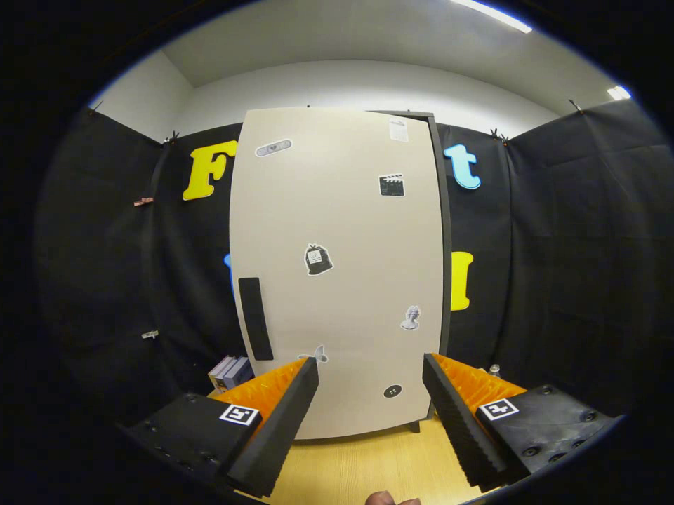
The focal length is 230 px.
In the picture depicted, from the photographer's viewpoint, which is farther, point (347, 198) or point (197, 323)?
point (197, 323)

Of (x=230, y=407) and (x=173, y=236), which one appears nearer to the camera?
(x=230, y=407)

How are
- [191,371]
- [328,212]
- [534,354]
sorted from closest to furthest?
1. [328,212]
2. [534,354]
3. [191,371]

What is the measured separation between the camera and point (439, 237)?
0.353m

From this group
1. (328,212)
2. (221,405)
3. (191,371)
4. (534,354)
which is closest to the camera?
(221,405)

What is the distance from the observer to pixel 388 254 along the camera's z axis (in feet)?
1.103

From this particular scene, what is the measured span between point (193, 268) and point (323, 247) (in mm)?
814

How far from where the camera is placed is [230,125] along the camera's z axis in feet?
2.940

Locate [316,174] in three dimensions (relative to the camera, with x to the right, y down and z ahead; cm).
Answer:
(-3.1, -12.7, 31.1)

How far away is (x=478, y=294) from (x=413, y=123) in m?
0.895

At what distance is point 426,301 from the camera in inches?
13.68

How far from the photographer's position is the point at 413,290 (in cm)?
34.3

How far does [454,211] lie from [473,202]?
0.399ft

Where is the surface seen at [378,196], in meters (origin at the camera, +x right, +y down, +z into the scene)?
(0.060, -0.097, 0.333)

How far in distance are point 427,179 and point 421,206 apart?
0.192 feet

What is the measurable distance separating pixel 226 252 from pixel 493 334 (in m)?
1.316

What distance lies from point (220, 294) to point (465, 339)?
1.125 meters

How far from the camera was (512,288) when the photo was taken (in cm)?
86.5

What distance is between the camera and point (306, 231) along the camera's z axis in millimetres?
309

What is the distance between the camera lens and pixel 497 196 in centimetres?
88.5

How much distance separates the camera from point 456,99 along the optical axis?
0.906 meters

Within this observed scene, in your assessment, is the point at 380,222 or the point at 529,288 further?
the point at 529,288

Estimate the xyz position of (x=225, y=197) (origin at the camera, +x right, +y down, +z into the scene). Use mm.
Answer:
(-482, -269, 875)
